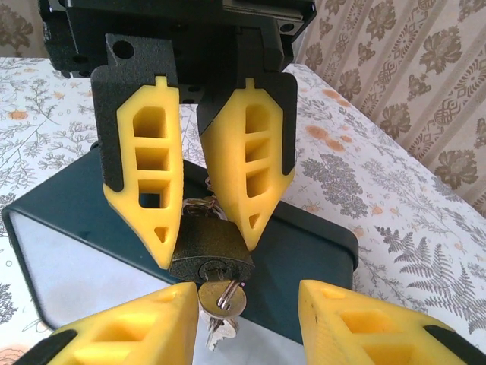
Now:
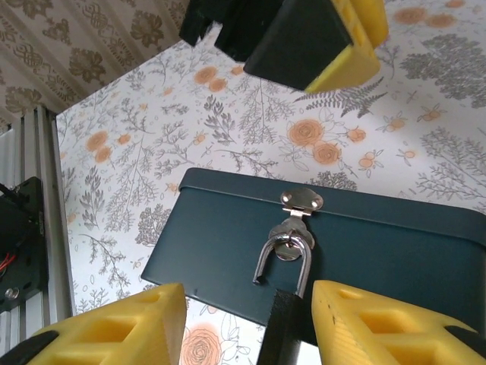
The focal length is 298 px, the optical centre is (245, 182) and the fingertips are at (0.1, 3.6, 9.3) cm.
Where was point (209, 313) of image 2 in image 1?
[35, 331]
